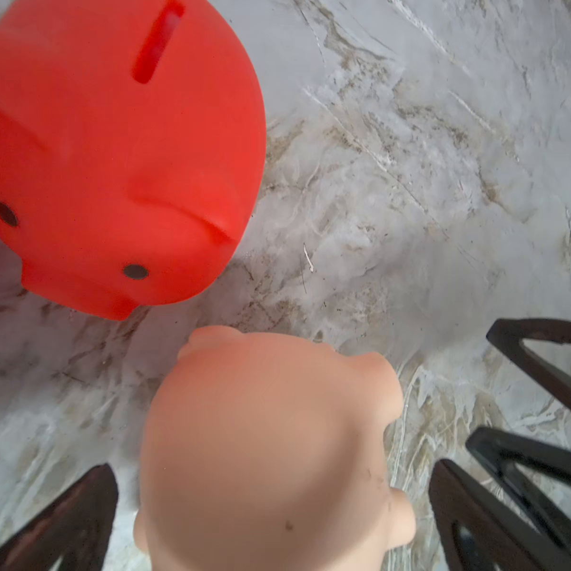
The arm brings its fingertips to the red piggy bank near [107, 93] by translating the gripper 4.5 centimetres left, 9.5 centimetres up and 3.7 centimetres forward.
